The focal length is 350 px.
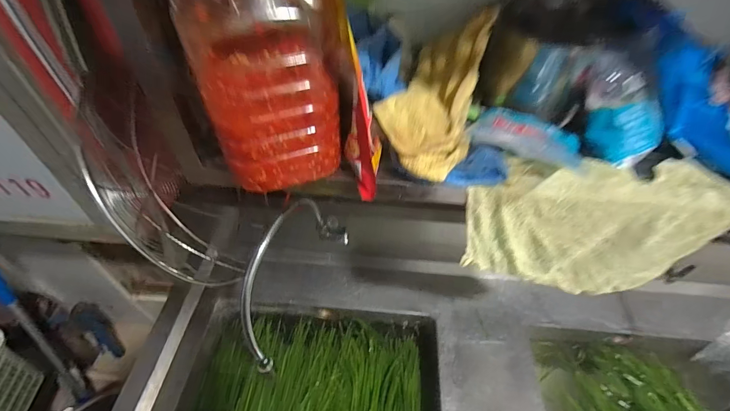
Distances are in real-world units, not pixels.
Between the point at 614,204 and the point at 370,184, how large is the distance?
0.251m

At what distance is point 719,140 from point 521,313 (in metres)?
0.523

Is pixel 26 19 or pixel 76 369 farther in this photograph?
pixel 76 369

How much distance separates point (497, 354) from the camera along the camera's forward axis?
2.411 feet

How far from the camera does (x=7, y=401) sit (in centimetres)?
86.0

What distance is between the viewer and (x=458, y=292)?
0.946 metres

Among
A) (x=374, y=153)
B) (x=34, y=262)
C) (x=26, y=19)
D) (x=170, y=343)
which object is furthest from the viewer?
(x=34, y=262)

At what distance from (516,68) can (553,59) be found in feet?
0.133

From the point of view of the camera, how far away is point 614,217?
1.218ft

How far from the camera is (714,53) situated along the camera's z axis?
34.8 cm

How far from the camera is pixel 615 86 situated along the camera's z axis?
0.352m

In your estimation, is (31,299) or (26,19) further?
(31,299)

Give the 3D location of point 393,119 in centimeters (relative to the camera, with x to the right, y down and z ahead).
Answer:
(2.9, -8.7, 35.3)

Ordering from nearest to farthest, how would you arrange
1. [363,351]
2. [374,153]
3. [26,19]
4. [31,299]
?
[374,153] → [26,19] → [363,351] → [31,299]

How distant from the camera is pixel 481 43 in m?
0.402

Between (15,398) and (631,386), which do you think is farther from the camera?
(15,398)

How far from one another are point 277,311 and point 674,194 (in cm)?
76.9

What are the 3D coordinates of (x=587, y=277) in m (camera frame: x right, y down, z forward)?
(0.288, 0.093, 0.453)

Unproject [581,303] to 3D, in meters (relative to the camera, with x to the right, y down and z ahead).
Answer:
(0.493, 0.223, 0.796)

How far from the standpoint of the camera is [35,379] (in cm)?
93.9

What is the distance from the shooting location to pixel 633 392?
0.779 m

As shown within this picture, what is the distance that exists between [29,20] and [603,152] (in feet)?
2.209

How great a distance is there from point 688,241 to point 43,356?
67.12 inches
